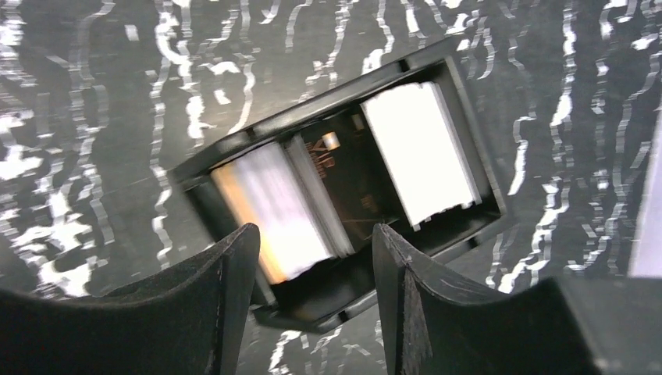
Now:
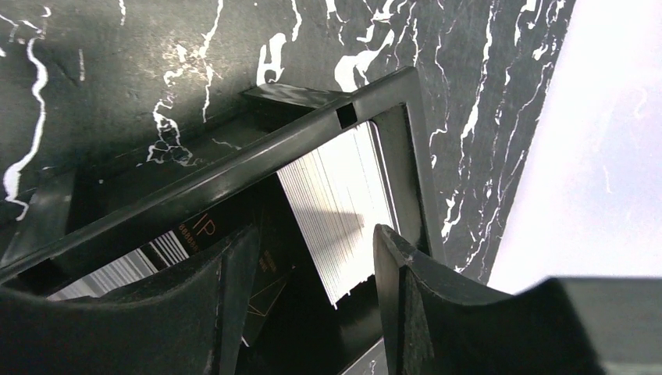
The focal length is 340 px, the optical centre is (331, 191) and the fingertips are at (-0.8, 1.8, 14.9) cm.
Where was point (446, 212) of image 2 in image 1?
[545, 199]
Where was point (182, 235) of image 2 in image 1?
[309, 155]
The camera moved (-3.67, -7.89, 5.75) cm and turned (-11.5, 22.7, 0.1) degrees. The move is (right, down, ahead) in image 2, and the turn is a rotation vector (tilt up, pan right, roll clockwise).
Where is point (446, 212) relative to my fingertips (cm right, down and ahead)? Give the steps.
In image 1: (545, 199)
Lens distortion: small
With the camera's turn undone = (545, 199) rotated by (11.5, -22.7, -0.1) degrees = (389, 133)
Parallax in y = 133 - 212 = -79 px
Pixels from centre = 133 - 191 = -58 px
Depth = (focal length × move down - pixels from centre × move ahead) / parallax = (340 × (-7.89) - (-58) × 5.75) / (-79) = (-2682.6 - (-333.5)) / (-79) = -2349.1 / (-79) = 29.7 cm
Right of the camera = (x - centre x) × depth / focal length = (446 - 331) × 29.7 / 340 = 10.0 cm
Down from the camera = (y - centre y) × depth / focal length = (212 - 191) × 29.7 / 340 = 1.8 cm
Offset = (right, down, depth) - fingertips = (10.0, 1.8, 29.7) - (-0.8, 1.8, 14.9) = (10.8, 0.0, 14.8) cm
Between the fingers? no
